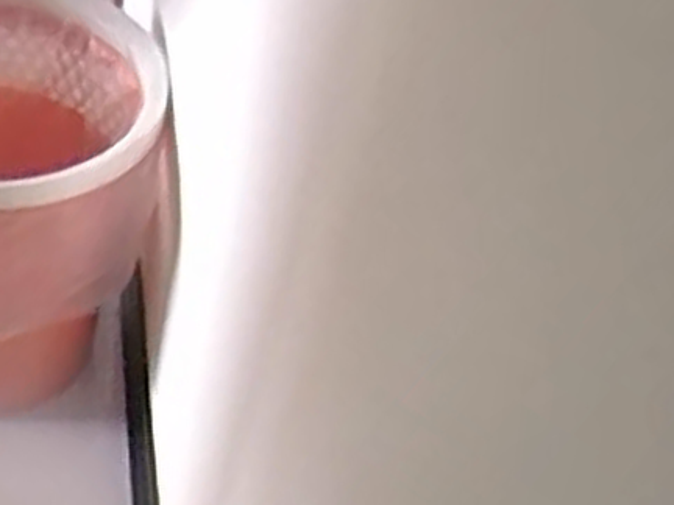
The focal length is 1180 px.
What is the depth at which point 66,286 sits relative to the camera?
32.59 inches

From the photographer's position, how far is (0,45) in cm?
90.9

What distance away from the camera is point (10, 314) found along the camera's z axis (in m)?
0.827

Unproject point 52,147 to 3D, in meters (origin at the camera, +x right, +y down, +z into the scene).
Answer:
(-0.231, -0.086, 0.937)

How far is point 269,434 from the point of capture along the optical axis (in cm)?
57.7

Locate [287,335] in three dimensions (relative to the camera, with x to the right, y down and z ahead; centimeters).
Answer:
(-2.3, 3.8, 53.9)

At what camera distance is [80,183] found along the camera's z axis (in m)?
0.740

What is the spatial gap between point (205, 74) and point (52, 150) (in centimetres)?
20.5

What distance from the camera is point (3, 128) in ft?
3.018

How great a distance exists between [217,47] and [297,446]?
1.065 ft

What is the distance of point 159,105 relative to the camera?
821 mm

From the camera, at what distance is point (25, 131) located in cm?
92.8

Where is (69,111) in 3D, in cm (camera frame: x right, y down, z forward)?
(-21.6, -11.4, 93.3)

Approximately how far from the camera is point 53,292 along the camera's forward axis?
0.829 metres
